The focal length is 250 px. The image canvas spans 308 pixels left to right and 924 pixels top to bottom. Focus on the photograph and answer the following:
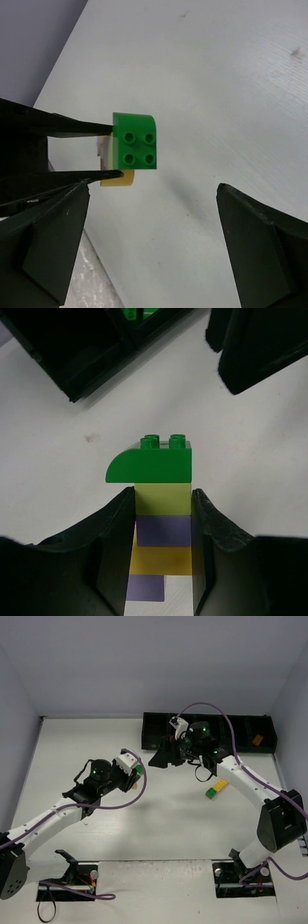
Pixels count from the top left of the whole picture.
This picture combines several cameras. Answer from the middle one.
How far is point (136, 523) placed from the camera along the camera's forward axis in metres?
0.141

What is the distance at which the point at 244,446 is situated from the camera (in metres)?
0.320

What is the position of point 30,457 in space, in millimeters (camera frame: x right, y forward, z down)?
(-175, 367, -6)

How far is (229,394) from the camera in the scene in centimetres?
34.9

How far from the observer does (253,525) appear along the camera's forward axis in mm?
286

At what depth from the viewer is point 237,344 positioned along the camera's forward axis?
84 millimetres

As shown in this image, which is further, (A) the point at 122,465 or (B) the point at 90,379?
(B) the point at 90,379

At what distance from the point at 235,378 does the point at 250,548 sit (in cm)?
6.9

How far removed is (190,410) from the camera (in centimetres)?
35.0

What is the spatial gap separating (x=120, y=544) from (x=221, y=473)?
23.2 cm

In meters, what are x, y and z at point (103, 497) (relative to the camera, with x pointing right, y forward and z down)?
(-0.066, 0.329, 0.045)

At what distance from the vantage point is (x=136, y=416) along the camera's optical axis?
36.1cm

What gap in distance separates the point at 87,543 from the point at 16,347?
48.7 centimetres

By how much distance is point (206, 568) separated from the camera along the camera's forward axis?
0.226ft

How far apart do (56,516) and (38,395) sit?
19.6cm

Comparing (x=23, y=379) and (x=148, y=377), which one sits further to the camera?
(x=23, y=379)

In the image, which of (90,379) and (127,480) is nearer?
(127,480)

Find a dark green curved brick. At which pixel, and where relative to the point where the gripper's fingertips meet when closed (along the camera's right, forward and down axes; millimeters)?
[150,462], offset (-6, -14, -19)
